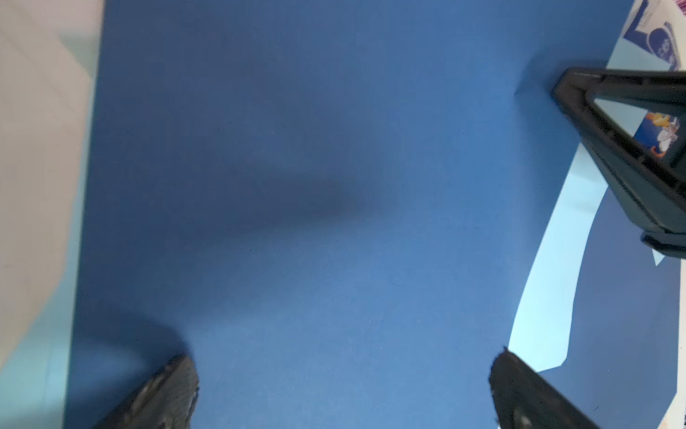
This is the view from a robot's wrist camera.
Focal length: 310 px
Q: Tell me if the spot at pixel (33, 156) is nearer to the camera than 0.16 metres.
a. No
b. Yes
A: b
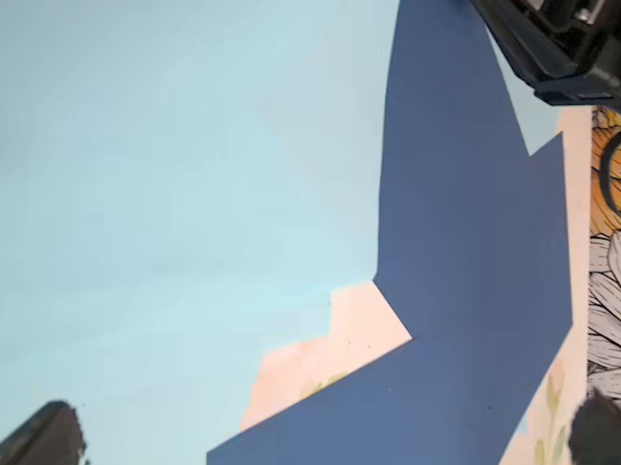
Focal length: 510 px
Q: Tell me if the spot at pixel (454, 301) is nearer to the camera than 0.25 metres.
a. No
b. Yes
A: a
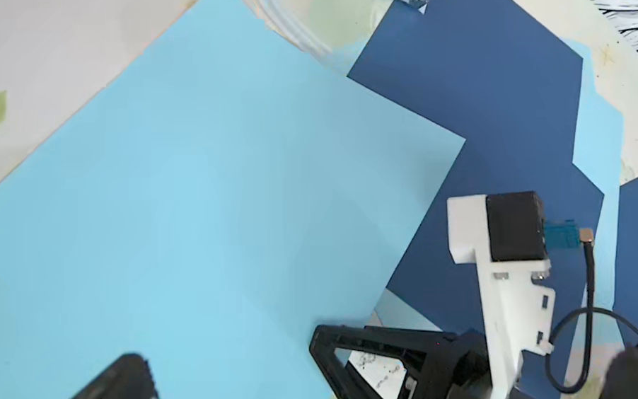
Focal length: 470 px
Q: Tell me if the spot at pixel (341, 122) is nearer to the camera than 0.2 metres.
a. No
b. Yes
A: a
